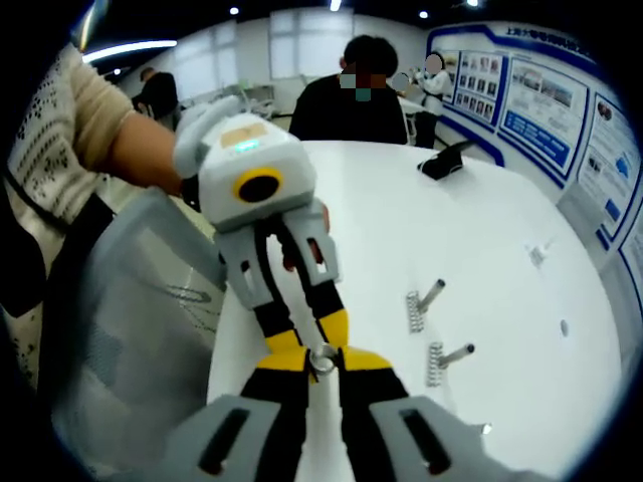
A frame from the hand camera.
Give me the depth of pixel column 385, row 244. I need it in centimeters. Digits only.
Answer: 31.6
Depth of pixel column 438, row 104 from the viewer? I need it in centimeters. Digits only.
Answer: 162.2
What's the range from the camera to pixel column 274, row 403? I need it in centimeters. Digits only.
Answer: 5.1
